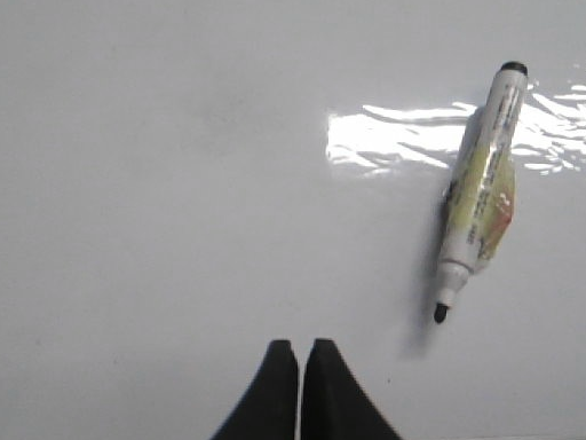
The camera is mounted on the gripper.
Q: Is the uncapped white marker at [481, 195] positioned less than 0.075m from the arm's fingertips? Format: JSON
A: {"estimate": false}
